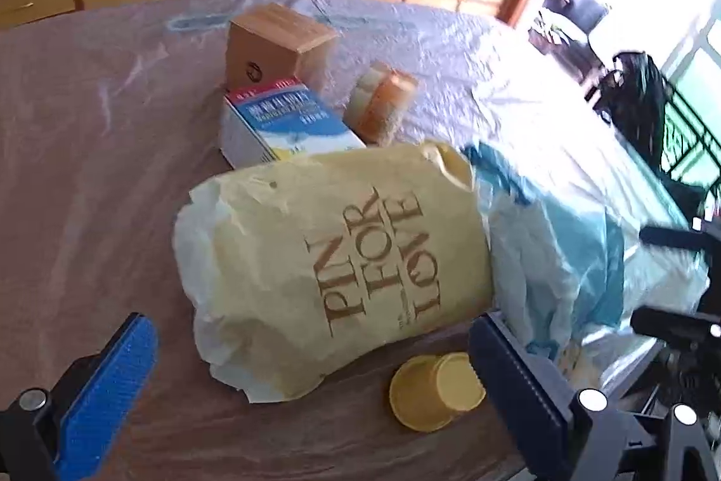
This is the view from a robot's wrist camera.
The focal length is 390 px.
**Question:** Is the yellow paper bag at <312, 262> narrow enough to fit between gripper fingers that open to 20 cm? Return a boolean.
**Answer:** True

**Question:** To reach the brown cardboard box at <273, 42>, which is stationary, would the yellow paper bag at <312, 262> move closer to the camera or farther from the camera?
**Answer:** farther

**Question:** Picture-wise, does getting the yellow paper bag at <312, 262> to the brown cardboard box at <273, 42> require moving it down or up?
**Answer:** up

